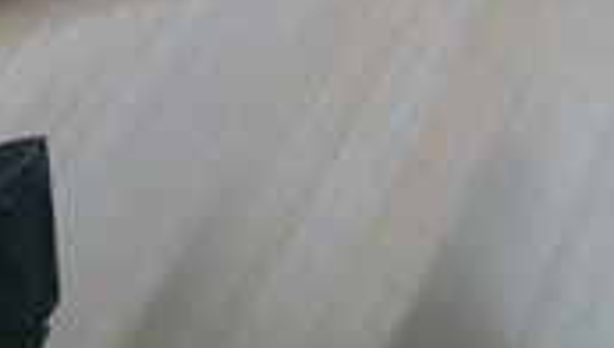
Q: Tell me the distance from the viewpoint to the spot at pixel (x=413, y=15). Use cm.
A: Approx. 15.0 centimetres
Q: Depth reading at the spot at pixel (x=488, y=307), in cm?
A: Approx. 13.2 centimetres
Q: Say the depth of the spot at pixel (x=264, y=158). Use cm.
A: Approx. 13.8 centimetres
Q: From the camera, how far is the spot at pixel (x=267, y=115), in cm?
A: Approx. 14.1 centimetres
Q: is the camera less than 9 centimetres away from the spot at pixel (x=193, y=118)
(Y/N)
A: N
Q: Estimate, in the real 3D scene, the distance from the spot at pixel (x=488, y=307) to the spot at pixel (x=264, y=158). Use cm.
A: Approx. 4.6 centimetres
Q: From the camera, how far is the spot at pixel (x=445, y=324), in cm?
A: Approx. 13.0 centimetres
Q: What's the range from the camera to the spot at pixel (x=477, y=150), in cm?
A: Approx. 14.2 centimetres
